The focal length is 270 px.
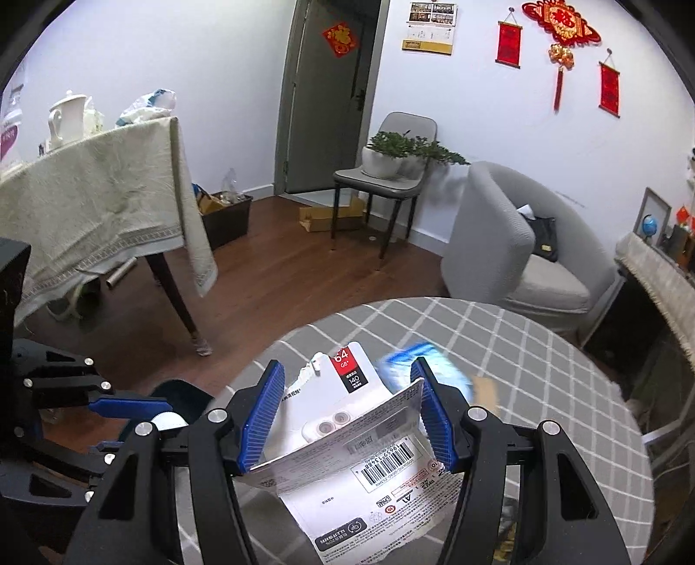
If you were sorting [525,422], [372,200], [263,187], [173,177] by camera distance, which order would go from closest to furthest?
[525,422] → [173,177] → [372,200] → [263,187]

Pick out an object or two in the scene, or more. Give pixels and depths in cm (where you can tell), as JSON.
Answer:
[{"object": "cloth-covered table", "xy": [96, 195]}, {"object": "barcode", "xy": [386, 465], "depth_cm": 10.3}]

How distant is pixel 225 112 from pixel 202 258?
1.586 m

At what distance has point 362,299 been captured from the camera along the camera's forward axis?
1.157m

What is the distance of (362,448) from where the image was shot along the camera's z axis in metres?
0.100

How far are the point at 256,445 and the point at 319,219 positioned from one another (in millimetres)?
1638

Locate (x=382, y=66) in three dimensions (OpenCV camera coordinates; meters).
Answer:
(0.226, -1.445, 1.232)

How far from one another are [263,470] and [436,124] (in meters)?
1.666

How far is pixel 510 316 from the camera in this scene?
29.9 centimetres

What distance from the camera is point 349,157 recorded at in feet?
8.206

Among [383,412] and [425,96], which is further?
[425,96]

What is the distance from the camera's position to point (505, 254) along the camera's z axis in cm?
69.7

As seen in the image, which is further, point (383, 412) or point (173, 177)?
point (173, 177)

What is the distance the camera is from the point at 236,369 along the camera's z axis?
2.561 feet

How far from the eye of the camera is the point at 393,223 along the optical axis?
125.1cm

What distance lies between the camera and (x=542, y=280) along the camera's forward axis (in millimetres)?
777

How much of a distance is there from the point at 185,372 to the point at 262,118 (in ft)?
6.359

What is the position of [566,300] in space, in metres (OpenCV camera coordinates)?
(0.845, 0.030, 0.770)
